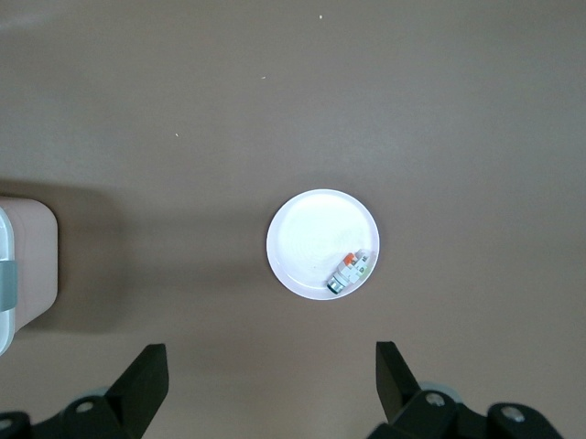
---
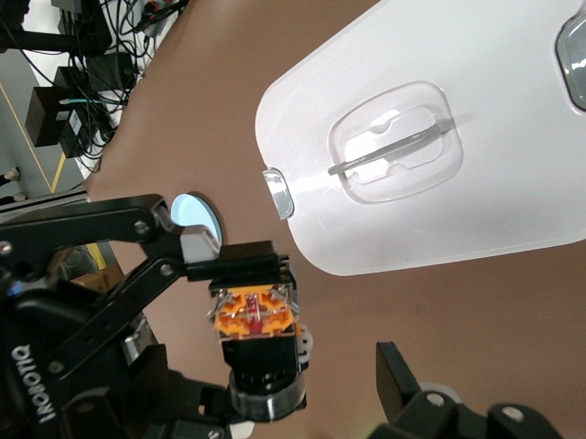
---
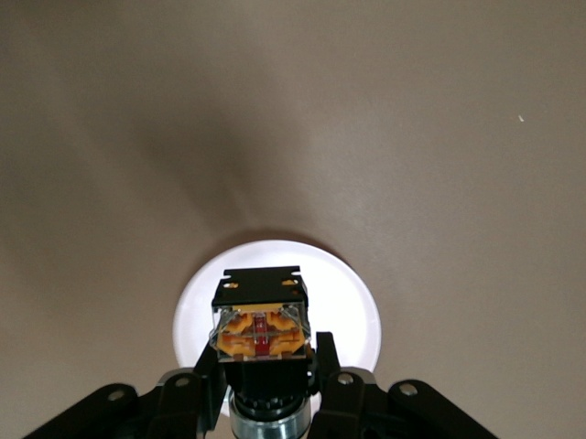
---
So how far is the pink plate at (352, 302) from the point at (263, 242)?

approximately 99 mm

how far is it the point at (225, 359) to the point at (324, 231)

approximately 202 mm

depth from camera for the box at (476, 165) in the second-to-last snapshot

approximately 294 mm

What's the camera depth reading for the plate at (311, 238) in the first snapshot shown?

approximately 590 mm

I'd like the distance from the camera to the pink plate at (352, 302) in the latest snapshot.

approximately 324 mm

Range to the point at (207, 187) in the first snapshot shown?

approximately 585 mm

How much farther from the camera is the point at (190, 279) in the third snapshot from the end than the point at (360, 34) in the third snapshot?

316 mm

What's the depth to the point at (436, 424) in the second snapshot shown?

approximately 93 mm

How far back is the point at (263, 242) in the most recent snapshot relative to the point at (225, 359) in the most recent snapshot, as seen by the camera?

approximately 176 mm

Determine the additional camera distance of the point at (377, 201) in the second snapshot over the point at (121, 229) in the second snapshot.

approximately 189 mm

